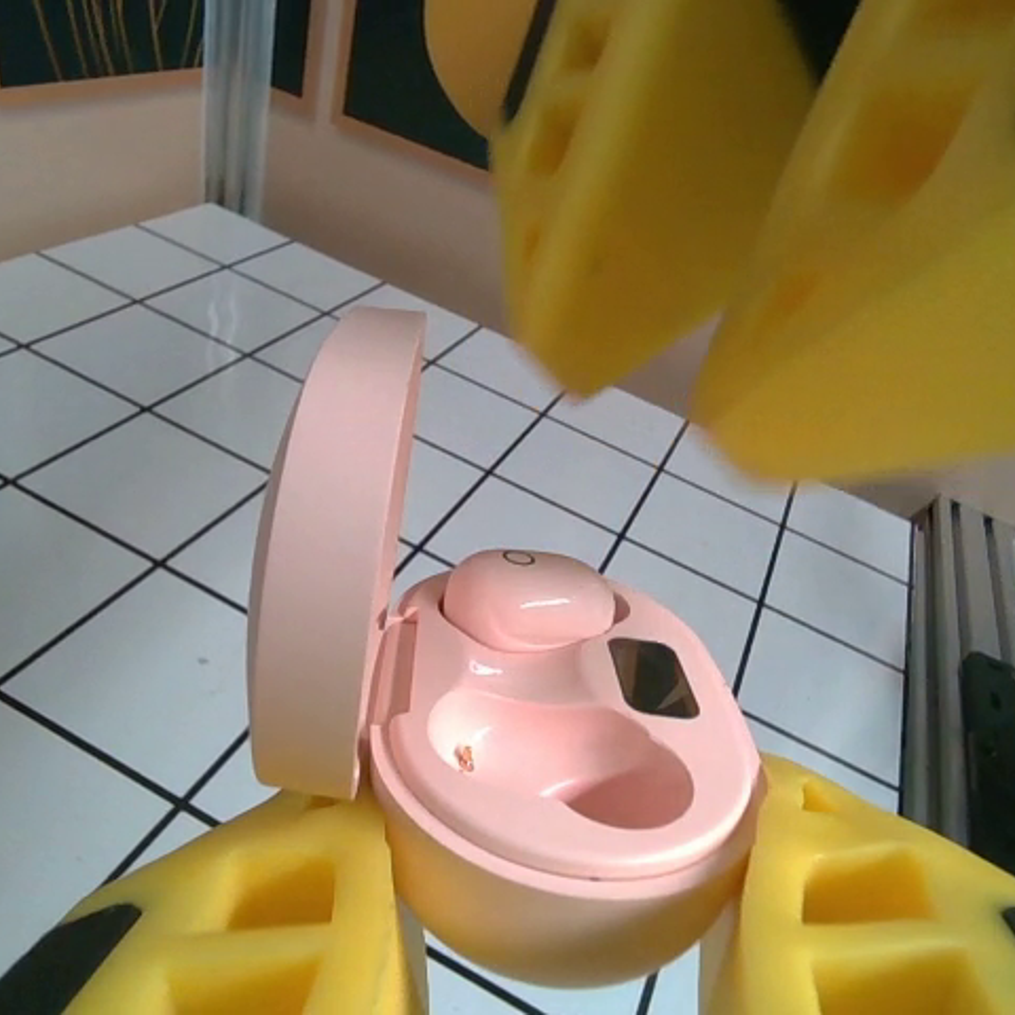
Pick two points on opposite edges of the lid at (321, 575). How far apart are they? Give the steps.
Actual size ≈ 4.7 cm
Edges: (286, 788), (366, 308)
Size in the image = √((366 - 286)² + (788 - 308)²) = 487 px
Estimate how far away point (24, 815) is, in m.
0.32
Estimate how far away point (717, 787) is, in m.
0.08
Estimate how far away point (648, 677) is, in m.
0.09
